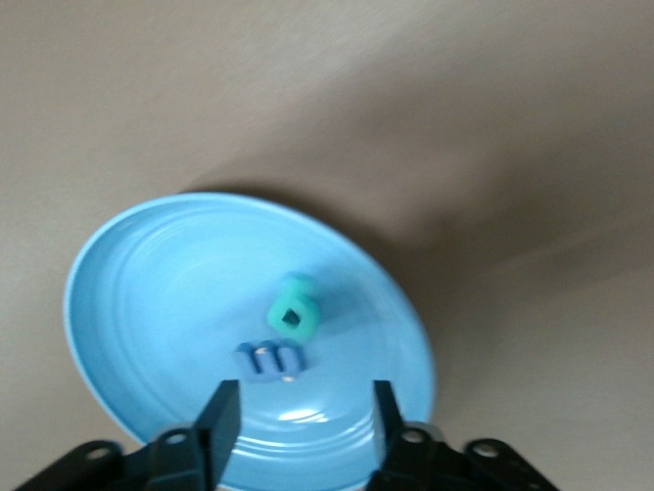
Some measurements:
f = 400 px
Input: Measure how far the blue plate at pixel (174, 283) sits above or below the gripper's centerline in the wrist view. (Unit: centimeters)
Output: 4.0 up
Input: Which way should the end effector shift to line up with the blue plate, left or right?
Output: left
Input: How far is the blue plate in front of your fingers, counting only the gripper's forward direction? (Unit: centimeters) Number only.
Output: 5.0
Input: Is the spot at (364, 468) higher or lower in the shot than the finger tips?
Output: lower
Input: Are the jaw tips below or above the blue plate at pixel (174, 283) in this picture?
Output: below
